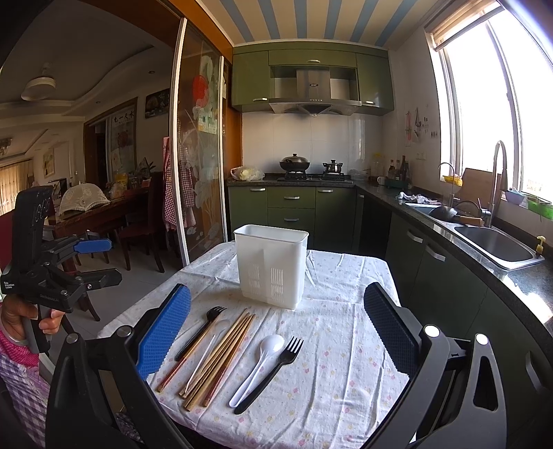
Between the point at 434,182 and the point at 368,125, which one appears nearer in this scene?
the point at 434,182

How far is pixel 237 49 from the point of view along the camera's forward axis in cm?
172.7

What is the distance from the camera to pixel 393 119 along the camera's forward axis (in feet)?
6.132

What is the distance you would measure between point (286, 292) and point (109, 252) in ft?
9.609

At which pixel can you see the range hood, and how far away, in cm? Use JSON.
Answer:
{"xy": [313, 84], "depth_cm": 186.9}

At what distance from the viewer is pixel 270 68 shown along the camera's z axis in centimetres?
181.4

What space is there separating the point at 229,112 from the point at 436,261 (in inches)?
89.35

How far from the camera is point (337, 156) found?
2.387 m

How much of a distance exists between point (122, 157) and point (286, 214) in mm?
3040

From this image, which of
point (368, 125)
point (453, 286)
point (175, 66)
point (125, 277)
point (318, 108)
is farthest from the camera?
point (368, 125)

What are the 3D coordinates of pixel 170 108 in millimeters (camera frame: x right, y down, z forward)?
(-653, -749, 1063)

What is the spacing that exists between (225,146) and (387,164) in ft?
5.974

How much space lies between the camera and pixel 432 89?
3.555ft

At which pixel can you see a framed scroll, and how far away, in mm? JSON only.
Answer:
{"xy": [123, 138], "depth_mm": 2727}

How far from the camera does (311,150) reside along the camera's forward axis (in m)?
2.406

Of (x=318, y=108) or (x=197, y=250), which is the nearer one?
(x=197, y=250)

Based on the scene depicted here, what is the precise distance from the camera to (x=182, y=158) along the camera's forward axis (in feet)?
4.219

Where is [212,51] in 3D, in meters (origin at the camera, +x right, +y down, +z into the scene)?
(-0.574, -1.637, 1.407)

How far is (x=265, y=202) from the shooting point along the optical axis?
2.108 meters
